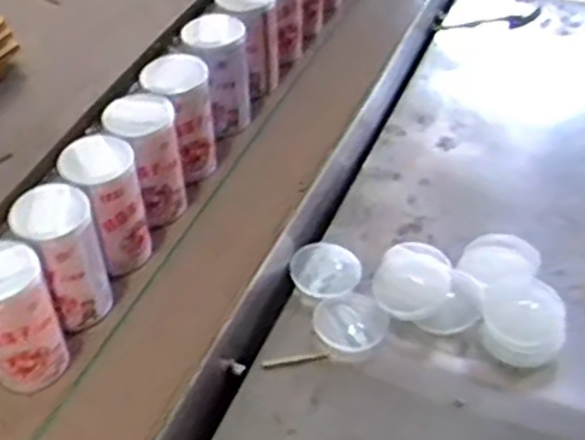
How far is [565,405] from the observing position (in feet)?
2.135

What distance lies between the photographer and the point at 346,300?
2.440 ft

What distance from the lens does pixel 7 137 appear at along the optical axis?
0.940 meters

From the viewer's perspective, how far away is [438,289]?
2.450ft

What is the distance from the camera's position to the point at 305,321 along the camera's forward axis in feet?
2.388

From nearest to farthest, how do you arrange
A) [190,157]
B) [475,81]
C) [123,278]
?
[123,278] → [190,157] → [475,81]

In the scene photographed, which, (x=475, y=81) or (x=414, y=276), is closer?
(x=414, y=276)

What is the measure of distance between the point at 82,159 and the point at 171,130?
9.3 centimetres

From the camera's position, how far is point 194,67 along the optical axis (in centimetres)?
78.0

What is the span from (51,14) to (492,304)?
78.0 centimetres

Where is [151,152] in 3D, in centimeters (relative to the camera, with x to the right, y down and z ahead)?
(-12.8, -6.1, 73.9)

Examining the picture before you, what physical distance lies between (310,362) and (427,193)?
0.250m

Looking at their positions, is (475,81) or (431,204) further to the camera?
(475,81)

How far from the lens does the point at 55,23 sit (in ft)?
3.805

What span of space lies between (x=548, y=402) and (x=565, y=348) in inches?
2.37

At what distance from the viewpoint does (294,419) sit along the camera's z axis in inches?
25.69

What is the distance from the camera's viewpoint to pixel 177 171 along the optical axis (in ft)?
2.522

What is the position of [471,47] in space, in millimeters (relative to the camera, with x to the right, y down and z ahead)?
(219, -213, 1069)

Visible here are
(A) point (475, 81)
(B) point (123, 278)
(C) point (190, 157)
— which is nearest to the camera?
(B) point (123, 278)

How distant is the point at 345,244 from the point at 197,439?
267 millimetres

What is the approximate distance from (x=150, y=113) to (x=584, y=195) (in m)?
0.432

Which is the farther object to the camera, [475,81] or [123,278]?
[475,81]

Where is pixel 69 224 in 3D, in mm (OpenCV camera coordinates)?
(-177, 3, 639)
